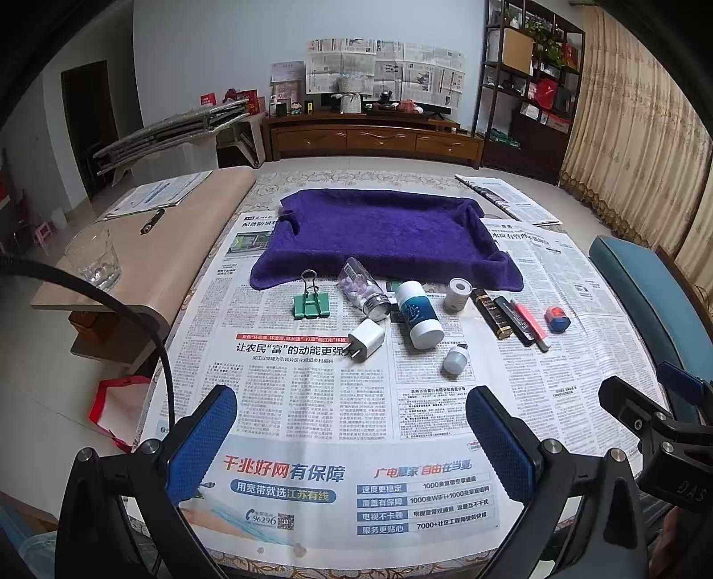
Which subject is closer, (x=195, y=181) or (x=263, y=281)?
(x=263, y=281)

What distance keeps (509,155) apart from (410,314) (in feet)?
8.569

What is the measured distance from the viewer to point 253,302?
0.334 m

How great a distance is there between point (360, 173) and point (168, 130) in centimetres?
114.5

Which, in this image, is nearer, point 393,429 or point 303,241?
point 393,429

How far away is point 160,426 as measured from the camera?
0.216 m

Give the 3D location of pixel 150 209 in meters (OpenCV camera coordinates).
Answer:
(-0.434, -0.216, 0.444)

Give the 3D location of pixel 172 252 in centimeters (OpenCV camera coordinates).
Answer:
(-27.2, -8.7, 34.3)

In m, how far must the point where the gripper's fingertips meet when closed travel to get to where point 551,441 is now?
0.093

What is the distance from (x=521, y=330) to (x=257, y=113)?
2.436m

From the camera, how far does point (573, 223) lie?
60.06 inches

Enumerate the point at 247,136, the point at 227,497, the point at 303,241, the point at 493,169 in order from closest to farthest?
the point at 227,497, the point at 303,241, the point at 247,136, the point at 493,169

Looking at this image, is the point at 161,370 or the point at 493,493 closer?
the point at 493,493

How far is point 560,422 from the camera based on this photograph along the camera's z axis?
0.727 feet

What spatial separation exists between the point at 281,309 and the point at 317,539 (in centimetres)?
25.6

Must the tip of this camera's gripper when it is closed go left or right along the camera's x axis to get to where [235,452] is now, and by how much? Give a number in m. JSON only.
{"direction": "left", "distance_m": 0.106}

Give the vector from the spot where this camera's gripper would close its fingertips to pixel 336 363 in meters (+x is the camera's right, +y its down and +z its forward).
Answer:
(-0.016, 0.020, 0.149)

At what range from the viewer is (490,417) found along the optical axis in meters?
0.083

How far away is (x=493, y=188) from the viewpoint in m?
0.638

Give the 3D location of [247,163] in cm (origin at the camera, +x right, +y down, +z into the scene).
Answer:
(-84.9, -119.3, 188.0)

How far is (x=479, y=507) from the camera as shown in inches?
6.92

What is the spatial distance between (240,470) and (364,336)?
17.8cm

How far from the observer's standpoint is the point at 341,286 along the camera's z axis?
349mm

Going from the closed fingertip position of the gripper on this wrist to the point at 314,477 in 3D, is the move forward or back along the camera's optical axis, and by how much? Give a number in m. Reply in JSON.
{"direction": "forward", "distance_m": 0.070}

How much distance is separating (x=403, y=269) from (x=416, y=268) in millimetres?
18

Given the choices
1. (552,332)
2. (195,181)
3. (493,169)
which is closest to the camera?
(552,332)

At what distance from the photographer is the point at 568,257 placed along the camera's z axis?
0.440m
